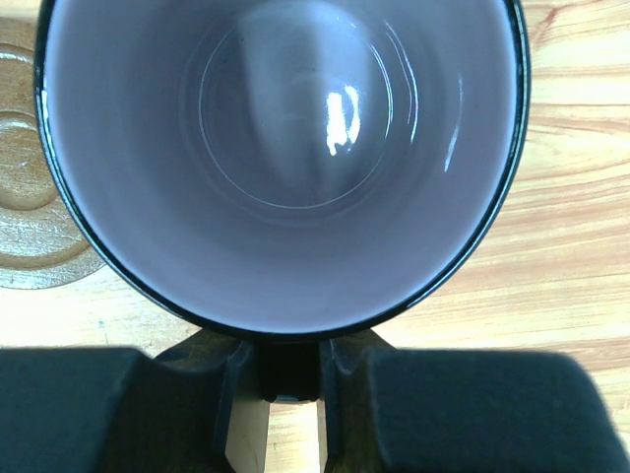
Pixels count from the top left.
I'd like to know the distance between the surface at 346,111 and the surface at 206,138. [inches] Just the number.
2.0

Order the surface at 16,169 and the surface at 206,138 by distance to the camera: which is closest?
surface at 206,138

The surface at 346,111 — depth in inches? Just the number.
5.4

Where along the depth axis is the surface at 479,269, counting from the camera in inches? Just the number.
7.7

What's the distance to the surface at 523,101 from the camera position in inches? Just the number.
2.8

